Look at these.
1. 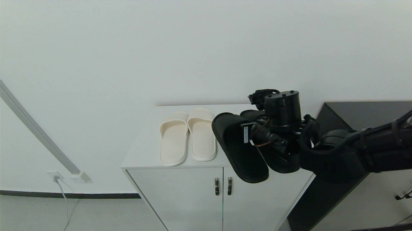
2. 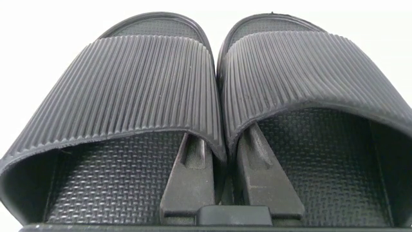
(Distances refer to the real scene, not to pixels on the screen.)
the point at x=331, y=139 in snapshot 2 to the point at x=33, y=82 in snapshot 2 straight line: 11.9 inches
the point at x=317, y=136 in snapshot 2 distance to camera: 4.7 inches
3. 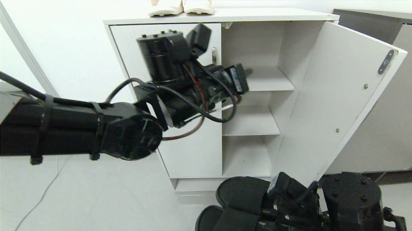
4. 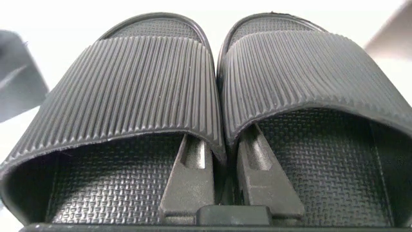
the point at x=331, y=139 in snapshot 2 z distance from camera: 4.6 inches
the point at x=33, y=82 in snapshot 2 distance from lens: 9.6 inches
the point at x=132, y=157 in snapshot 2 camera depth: 3.9 inches
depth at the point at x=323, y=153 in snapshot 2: 4.5 inches
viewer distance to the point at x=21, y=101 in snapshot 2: 9.4 inches
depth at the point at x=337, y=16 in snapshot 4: 11.4 inches
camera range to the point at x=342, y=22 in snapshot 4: 11.3 inches
